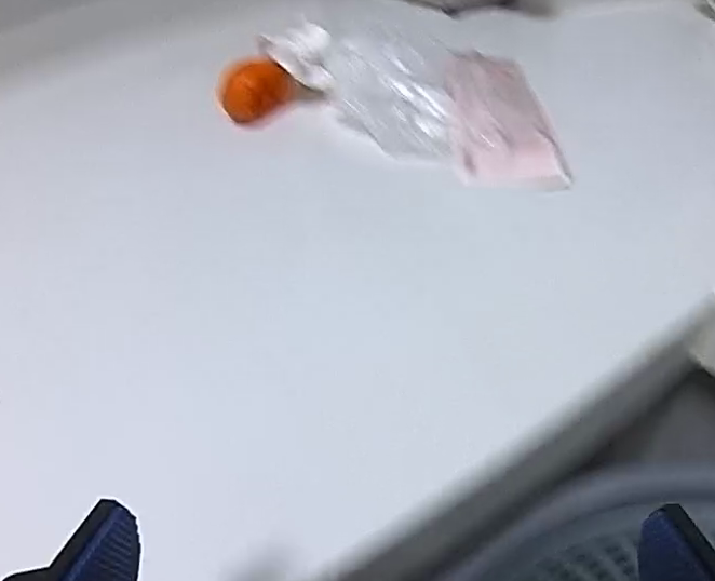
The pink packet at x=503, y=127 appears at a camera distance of 34.8 centimeters.
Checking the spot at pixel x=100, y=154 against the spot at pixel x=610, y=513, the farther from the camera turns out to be the spot at pixel x=100, y=154.
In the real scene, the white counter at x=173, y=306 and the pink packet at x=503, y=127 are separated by 20.2 centimeters, point to point.
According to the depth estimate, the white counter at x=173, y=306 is 25.5 centimeters from the camera.
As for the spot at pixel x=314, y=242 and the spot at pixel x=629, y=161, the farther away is the spot at pixel x=629, y=161.
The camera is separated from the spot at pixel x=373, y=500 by 18.1 centimeters.
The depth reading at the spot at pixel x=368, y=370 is 22.2 centimeters.
